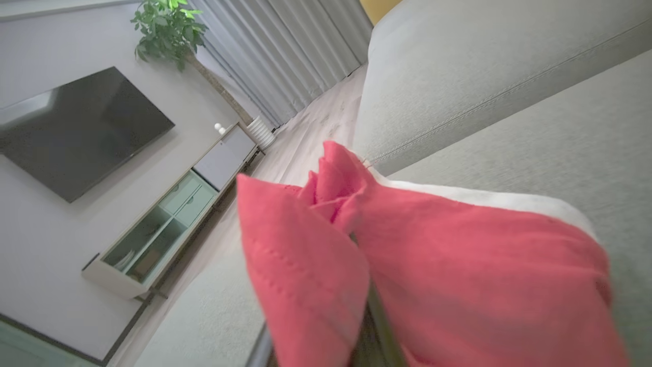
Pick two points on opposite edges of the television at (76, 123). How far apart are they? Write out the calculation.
Physical span: about 73.7 cm
Endpoints: (51, 90), (111, 171)
Apparent span = sqrt((111 - 51)^2 + (171 - 90)^2) = 101 px
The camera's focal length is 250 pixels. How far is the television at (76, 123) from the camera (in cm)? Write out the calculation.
Distance = focal length * physical span / apparent span = 250 * 73.7 / 101 = 182.4 cm
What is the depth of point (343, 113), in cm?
210.8
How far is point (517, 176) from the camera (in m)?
0.191
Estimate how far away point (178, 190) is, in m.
2.018
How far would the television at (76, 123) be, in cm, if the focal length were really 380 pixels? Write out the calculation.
Distance = focal length * physical span / apparent span = 380 * 73.7 / 101 = 277.3 cm
